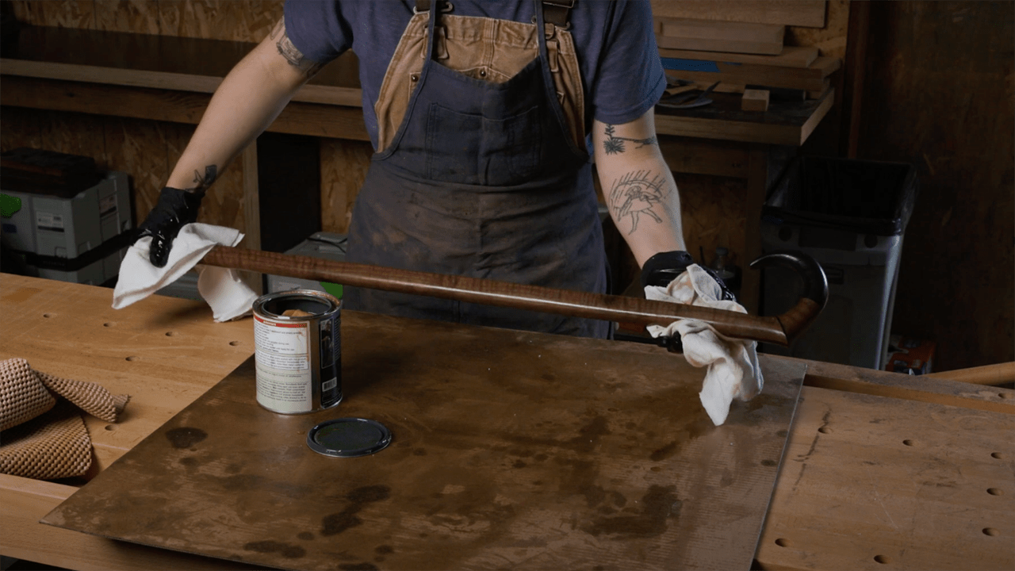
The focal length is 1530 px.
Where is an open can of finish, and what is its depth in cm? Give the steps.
Location: (297, 350)
Edges: (296, 289), (300, 414)
Size in the image = √((300 - 296)² + (414 - 289)²) = 125 px
Physical size ≈ 16.1 cm
Depth = focal length · physical size / size in the image = 1530 · 16.1 / 125 = 197.1 cm
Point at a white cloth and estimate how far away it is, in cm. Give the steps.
Location: (711, 343)
Edges: (677, 277), (740, 398)
Size in the image = √((740 - 677)² + (398 - 277)²) = 136 px
Physical size ≈ 18.1 cm
Depth = focal length · physical size / size in the image = 1530 · 18.1 / 136 = 203.6 cm
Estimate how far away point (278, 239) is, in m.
4.436
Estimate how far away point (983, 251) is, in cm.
413.5
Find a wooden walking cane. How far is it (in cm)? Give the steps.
Location: (546, 296)
Edges: (206, 261), (815, 312)
Size in the image = √((815 - 206)² + (312 - 261)²) = 611 px
Physical size ≈ 83.2 cm
Depth = focal length · physical size / size in the image = 1530 · 83.2 / 611 = 208.3 cm
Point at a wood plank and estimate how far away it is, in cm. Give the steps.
Location: (756, 73)
Edges: (663, 65), (837, 69)
Size in the image = √((837 - 663)² + (69 - 65)²) = 174 px
Physical size ≈ 43.1 cm
Depth = focal length · physical size / size in the image = 1530 · 43.1 / 174 = 379.0 cm
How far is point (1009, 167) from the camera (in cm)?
402.5
